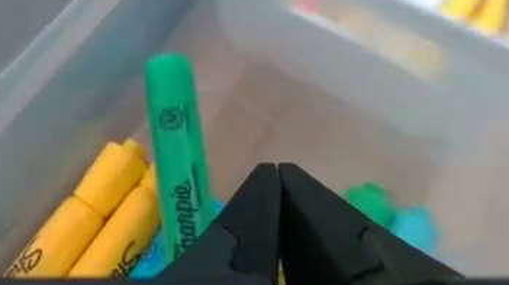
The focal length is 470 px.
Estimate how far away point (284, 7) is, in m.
0.16
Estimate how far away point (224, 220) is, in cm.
7.6
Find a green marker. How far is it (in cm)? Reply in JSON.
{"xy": [186, 209], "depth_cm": 14.3}
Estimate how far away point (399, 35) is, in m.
0.14
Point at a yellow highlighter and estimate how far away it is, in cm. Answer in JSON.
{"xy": [64, 237], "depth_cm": 15.2}
